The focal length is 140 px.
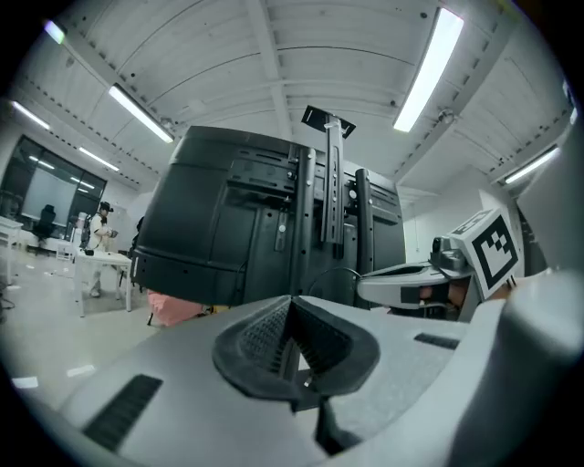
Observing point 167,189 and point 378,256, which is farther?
point 378,256

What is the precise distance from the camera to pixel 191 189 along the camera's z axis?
0.389 metres

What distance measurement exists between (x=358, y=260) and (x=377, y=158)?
2.383 meters

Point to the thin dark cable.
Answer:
(336,269)

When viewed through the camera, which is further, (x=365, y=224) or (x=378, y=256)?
(x=378, y=256)

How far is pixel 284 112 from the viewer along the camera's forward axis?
1.275 m

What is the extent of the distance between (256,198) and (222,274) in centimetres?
26.0

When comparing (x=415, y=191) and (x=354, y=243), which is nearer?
(x=354, y=243)

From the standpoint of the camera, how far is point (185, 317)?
47.51 inches

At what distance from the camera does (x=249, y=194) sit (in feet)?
1.438

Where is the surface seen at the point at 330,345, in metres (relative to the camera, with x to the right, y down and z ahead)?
(0.023, 0.067, 0.068)

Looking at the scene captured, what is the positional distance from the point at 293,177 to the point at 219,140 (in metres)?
0.374

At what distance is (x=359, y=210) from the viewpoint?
1.373ft

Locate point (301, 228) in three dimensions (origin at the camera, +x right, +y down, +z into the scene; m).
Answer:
(0.020, -0.014, 0.334)

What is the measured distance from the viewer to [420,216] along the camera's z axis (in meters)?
2.899

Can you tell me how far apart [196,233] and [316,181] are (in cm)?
40.6

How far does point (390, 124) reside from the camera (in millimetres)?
1253

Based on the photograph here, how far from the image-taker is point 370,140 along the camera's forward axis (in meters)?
1.619
